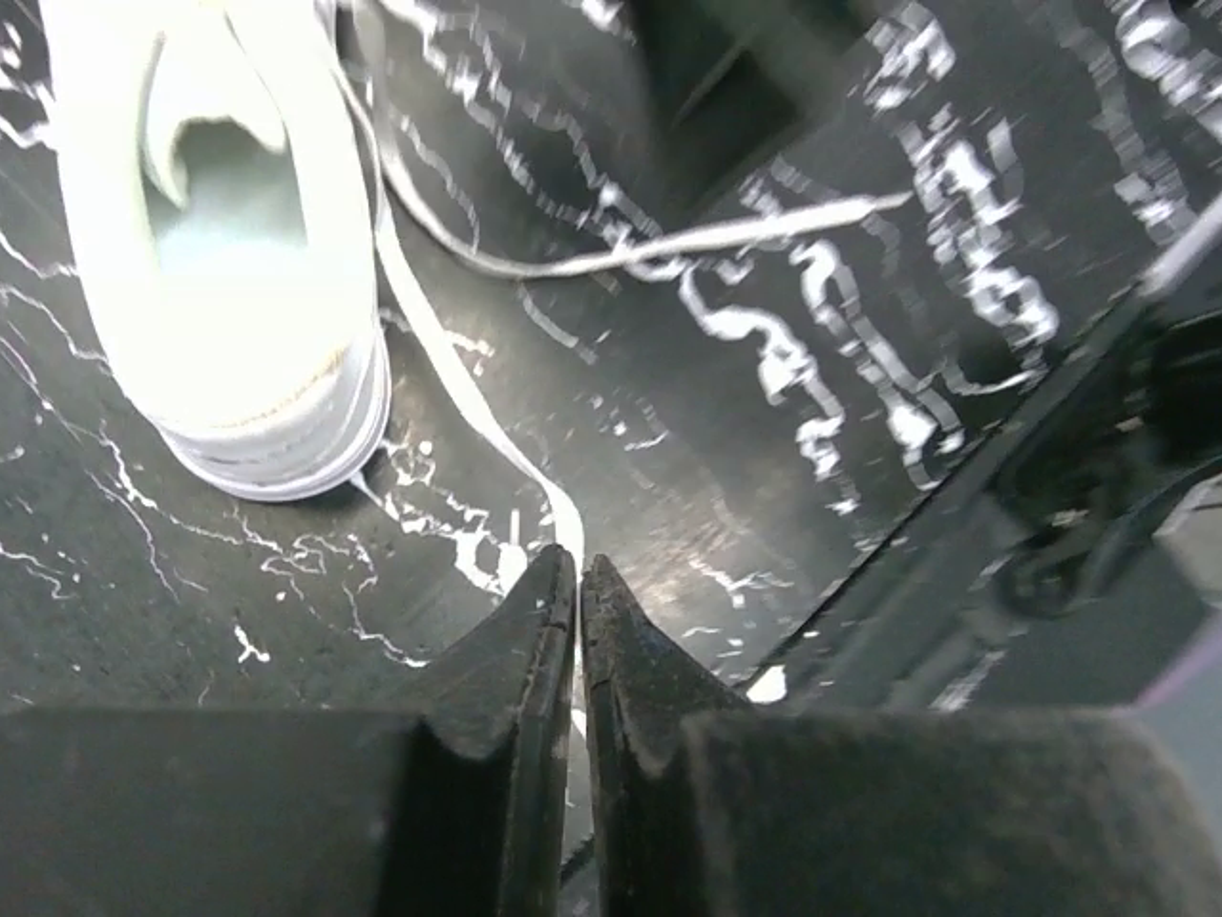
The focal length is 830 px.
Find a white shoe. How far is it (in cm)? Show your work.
Pixel: (218, 211)
Opposite edges: (77, 260), (371, 226)
Size in the image = √((371 − 77)² + (260 − 226)²) = 296 px
Real size ≈ 7.5 cm
Depth = focal length × real size ÷ size in the image = 830 × 7.5 ÷ 296 = 21.0 cm
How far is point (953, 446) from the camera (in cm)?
34.5
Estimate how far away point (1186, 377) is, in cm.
33.1
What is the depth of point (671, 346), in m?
0.325
